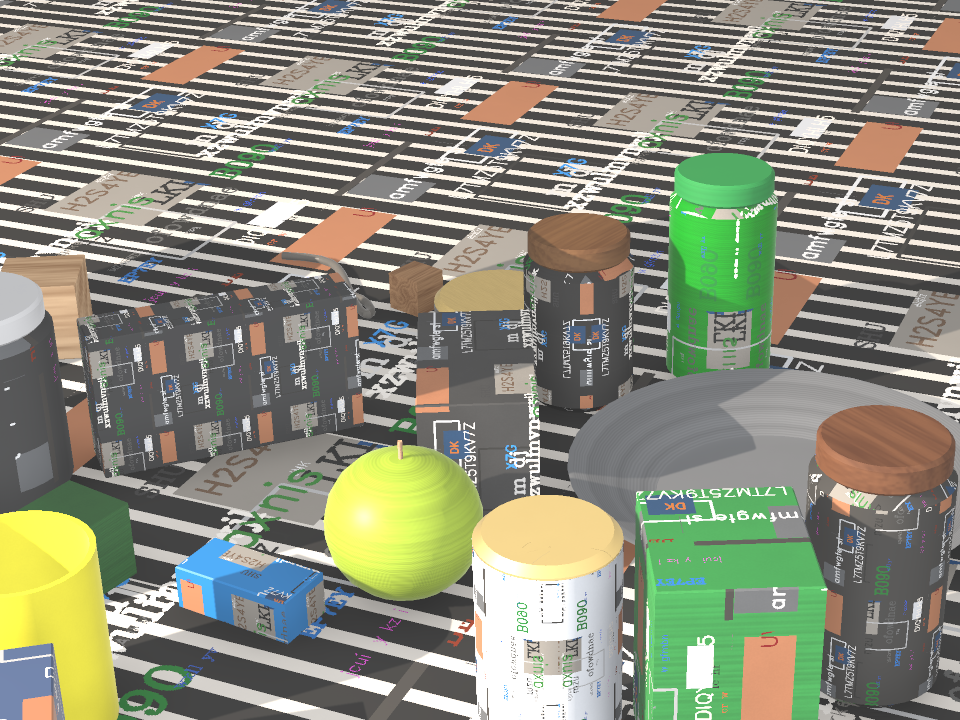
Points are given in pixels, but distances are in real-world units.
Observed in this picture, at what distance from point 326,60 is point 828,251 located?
64.9cm

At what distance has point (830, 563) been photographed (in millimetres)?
845

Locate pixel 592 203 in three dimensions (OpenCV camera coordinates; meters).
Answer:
(0.090, -0.125, 1.459)

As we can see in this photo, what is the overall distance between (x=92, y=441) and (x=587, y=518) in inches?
17.11

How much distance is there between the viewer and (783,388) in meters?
1.13

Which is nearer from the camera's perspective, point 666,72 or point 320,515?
point 320,515

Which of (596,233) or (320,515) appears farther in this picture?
(596,233)

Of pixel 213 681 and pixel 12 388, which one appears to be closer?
pixel 213 681

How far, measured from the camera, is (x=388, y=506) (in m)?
0.92

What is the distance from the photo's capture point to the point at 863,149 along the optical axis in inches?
61.13

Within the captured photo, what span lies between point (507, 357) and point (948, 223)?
0.50 metres

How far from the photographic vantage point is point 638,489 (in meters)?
1.05

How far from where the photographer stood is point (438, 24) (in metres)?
1.92

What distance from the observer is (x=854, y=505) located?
823mm

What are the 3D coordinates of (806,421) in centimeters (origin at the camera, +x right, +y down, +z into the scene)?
(19.8, 3.7, 111.1)

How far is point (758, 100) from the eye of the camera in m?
1.67

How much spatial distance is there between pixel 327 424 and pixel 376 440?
33 mm
